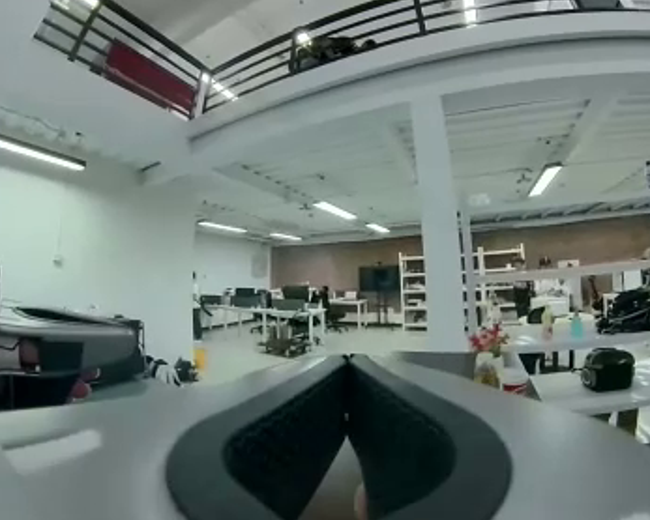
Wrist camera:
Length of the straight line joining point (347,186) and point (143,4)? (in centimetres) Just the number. 425
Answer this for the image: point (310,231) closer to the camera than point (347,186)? no
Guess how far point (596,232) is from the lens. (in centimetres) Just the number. 396
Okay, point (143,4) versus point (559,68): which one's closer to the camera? point (559,68)
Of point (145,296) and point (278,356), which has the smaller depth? point (145,296)
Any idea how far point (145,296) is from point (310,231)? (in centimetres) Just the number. 299
